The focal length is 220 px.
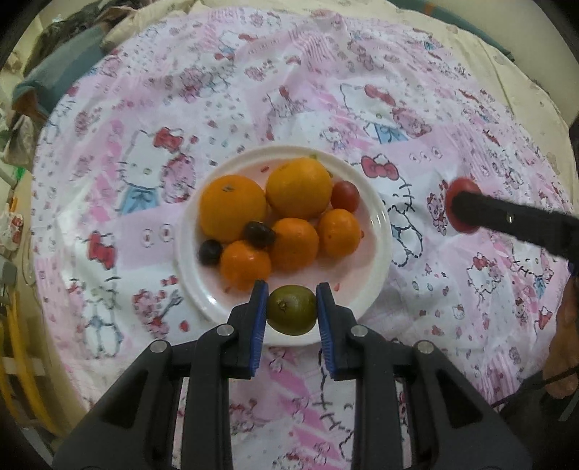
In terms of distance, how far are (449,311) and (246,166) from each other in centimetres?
26.5

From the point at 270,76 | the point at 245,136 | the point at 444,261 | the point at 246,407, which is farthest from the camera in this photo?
the point at 270,76

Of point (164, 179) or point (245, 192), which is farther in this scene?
point (164, 179)

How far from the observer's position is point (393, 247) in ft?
0.67

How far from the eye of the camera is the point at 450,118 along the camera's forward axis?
0.827 feet

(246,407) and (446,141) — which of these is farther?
(446,141)

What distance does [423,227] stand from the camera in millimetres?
215

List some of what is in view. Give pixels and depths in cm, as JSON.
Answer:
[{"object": "plate", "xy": [376, 221], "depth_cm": 20.4}, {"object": "green fruit", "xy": [291, 313], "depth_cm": 10.5}]

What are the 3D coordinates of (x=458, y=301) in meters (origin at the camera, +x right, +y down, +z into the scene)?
(0.181, 0.076, 0.183)

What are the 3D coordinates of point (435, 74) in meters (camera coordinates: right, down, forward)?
(0.349, -0.380, 0.350)

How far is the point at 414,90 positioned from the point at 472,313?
1.174 ft

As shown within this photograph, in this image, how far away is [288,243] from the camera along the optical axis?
178 mm

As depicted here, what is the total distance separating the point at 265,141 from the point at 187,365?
236mm

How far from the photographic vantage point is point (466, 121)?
0.28 metres

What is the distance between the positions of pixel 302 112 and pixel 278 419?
35.1 centimetres

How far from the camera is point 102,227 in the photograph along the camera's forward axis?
178 mm

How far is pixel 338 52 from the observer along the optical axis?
31.4 cm

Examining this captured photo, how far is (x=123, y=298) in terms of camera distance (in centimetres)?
15.9
